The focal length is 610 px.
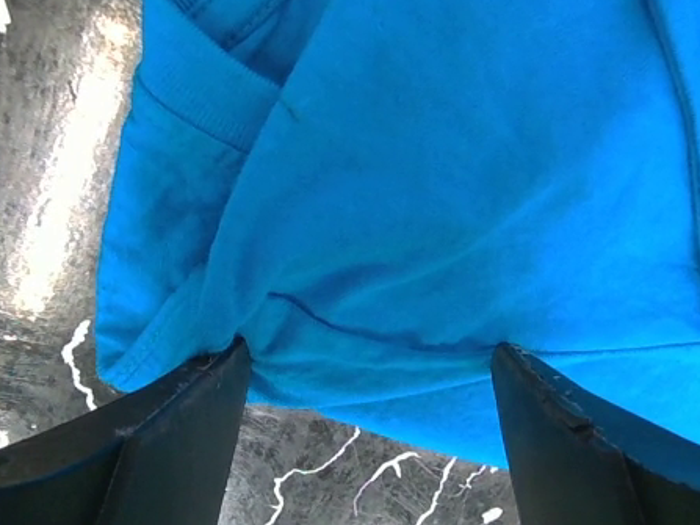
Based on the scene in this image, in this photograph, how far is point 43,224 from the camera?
0.448ft

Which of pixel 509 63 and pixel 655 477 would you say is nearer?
pixel 655 477

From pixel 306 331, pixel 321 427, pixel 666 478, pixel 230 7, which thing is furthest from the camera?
pixel 321 427

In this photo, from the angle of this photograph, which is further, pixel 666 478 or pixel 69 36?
pixel 69 36

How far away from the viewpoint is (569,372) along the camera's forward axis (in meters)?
0.154

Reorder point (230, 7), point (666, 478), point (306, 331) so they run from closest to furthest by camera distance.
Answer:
point (666, 478) < point (230, 7) < point (306, 331)

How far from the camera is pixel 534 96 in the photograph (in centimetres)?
12.5

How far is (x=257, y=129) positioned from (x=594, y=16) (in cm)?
7.1

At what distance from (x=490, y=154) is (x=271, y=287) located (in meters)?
0.055

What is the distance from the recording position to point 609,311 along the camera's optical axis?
14.5 cm

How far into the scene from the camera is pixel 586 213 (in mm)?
134

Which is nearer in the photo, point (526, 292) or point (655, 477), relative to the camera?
point (655, 477)

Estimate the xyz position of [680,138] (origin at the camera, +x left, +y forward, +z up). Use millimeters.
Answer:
(-72, 131, 27)

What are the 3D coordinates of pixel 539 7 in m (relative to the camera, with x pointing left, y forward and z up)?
(-0.038, 0.120, 0.050)

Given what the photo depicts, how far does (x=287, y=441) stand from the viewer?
6.53 inches

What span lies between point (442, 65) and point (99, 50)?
6.9cm

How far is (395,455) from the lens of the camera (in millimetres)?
172

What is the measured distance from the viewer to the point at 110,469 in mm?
78

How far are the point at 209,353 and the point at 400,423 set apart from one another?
5.3 centimetres

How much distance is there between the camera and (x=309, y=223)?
0.128 meters

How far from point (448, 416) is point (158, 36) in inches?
4.29

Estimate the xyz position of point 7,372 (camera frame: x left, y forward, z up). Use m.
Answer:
(0.083, 0.150, -0.027)

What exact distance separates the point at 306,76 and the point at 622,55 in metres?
0.065
